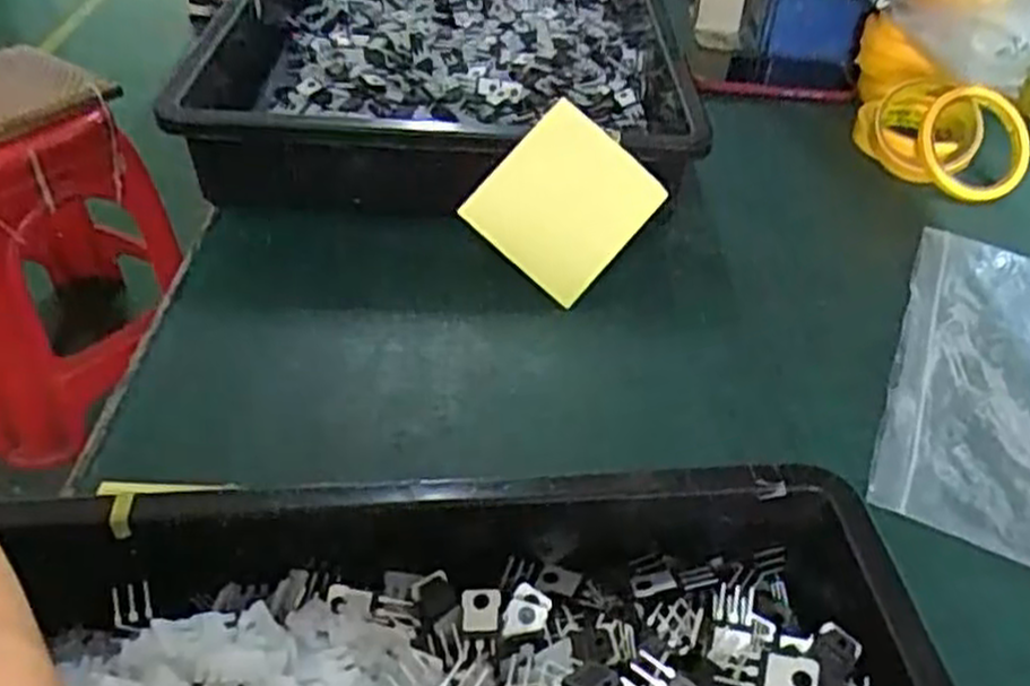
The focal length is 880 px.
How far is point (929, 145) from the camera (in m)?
0.731
